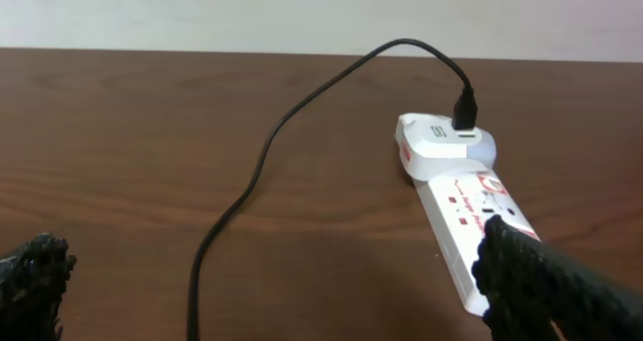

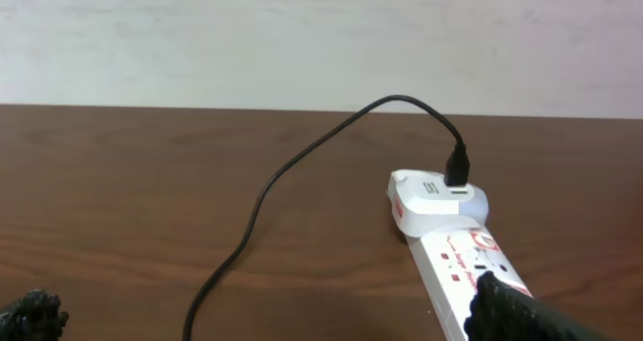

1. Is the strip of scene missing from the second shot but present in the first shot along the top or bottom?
Bottom
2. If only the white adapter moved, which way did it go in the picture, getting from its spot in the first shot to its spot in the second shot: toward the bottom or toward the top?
Toward the bottom
